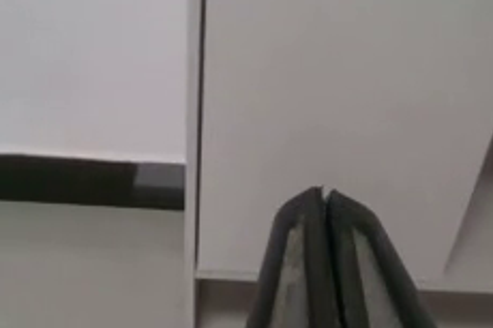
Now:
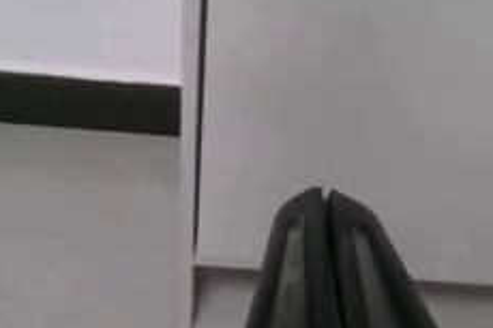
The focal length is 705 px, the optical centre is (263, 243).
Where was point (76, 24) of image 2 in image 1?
[97, 115]
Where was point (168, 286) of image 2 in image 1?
[169, 319]
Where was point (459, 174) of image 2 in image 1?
[398, 183]
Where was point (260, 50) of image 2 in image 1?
[243, 81]
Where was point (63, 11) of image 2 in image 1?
[87, 105]
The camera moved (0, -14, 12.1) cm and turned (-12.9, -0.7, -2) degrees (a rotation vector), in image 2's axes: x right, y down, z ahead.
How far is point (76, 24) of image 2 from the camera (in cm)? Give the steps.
In image 1: (97, 115)
Lens distortion: small
Corrected for the turn = (97, 115) rotated by (12.9, 0.7, 2) degrees = (102, -65)
Parallax in y = -65 - 24 = -89 px
Pixels from centre = -65 - 243 = -308 px
Depth = (focal length · move down - pixels from centre · move ahead) / parallax = (705 · (-14) - (-308) · 12.1) / (-89) = (-9870 - (-3726.8)) / (-89) = -6143.2 / (-89) = 69.0 cm
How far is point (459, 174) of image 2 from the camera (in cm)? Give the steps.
In image 1: (398, 183)
Lens distortion: small
Corrected for the turn = (398, 183) rotated by (12.9, 0.7, 2) degrees = (418, 22)
Parallax in y = 22 - 174 = -152 px
Pixels from centre = 22 - 243 = -221 px
Depth = (focal length · move down - pixels from centre · move ahead) / parallax = (705 · (-14) - (-221) · 12.1) / (-152) = (-9870 - (-2674.1)) / (-152) = -7195.9 / (-152) = 47.3 cm
